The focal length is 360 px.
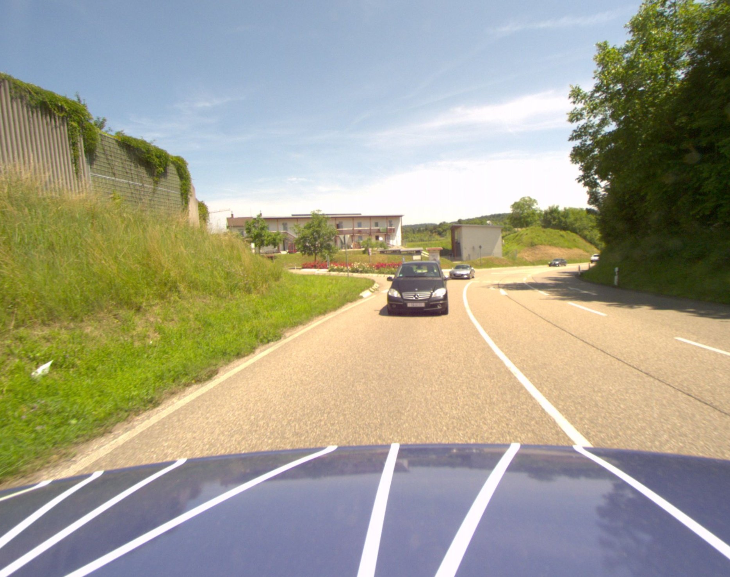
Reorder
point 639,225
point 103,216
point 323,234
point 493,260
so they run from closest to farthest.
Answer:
point 103,216 < point 639,225 < point 323,234 < point 493,260

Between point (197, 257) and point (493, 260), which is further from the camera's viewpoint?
point (493, 260)

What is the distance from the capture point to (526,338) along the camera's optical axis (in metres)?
8.21

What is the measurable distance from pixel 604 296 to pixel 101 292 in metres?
21.4

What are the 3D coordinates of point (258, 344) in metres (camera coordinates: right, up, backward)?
(-1.99, -1.06, -7.11)

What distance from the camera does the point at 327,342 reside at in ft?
25.3

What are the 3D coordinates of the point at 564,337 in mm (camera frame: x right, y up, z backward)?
(4829, -1181, -8231)

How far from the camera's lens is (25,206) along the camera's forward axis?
7884 mm

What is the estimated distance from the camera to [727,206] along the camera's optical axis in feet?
46.2

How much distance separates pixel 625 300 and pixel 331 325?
1469cm

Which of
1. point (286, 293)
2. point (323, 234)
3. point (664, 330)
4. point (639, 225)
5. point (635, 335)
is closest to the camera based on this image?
point (635, 335)

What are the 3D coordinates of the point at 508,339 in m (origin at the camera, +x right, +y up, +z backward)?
(3.39, -1.18, -8.15)

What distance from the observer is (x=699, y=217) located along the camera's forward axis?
1455 centimetres

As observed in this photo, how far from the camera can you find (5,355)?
5060 mm

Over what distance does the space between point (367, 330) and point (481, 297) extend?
10.8 metres

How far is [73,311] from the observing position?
20.4 ft

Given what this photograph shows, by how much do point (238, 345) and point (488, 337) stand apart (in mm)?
5433

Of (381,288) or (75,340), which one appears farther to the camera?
(381,288)

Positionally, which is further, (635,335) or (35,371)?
(635,335)

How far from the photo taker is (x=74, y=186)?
11628mm

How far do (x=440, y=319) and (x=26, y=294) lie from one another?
30.3 feet

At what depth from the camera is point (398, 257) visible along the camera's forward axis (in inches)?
1855

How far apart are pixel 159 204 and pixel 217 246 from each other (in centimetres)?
460
